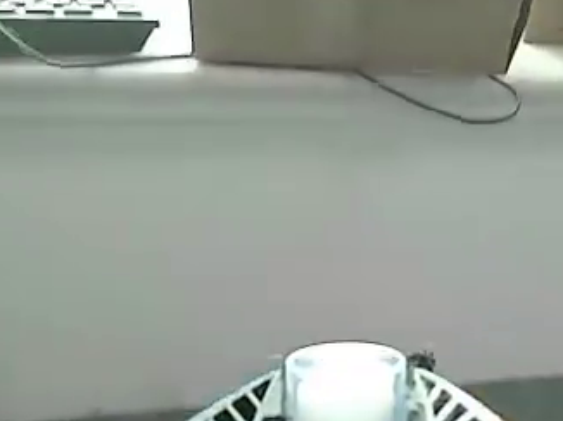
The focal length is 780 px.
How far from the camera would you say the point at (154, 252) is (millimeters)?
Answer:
It's about 522 mm away.
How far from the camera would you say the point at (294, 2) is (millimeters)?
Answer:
It's about 418 mm away.
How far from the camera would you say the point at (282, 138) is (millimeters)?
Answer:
It's about 498 mm away.
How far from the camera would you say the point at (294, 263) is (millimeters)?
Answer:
It's about 545 mm away.
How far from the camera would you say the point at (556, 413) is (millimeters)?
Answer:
It's about 597 mm away.
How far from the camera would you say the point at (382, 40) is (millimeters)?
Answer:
It's about 430 mm away.
